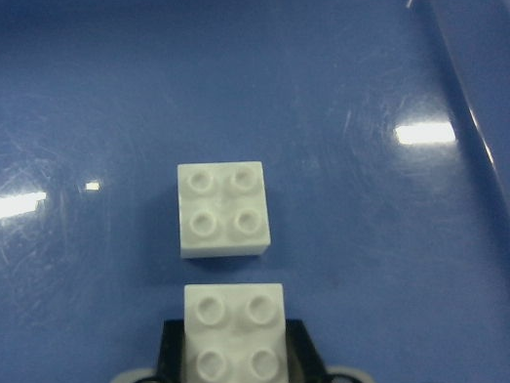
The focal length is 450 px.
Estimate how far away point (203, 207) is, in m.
0.16
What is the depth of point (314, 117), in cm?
20.0
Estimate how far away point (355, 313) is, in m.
0.17
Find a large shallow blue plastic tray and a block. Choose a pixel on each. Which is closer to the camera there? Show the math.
Large shallow blue plastic tray: pixel (49, 72), depth: about 20.3 cm
Block: pixel (235, 350), depth: about 13.7 cm
Compare the depths: 13.7 < 20.3
Closer to the camera: block
